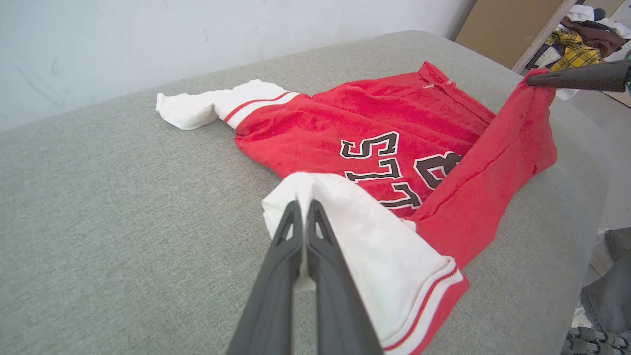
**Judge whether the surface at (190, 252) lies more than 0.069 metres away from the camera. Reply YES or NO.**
YES

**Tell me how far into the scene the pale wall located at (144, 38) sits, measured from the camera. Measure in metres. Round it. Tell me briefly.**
It's roughly 0.36 metres from the lens.

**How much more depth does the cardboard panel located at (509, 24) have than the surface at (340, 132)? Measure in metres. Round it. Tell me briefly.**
Approximately 0.60 metres.

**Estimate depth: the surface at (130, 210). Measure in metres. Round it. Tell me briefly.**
Roughly 0.18 metres.

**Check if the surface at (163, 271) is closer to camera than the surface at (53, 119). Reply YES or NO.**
YES

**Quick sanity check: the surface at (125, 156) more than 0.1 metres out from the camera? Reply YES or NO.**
YES

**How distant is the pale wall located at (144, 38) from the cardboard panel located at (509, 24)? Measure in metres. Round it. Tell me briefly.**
About 1.14 metres apart.

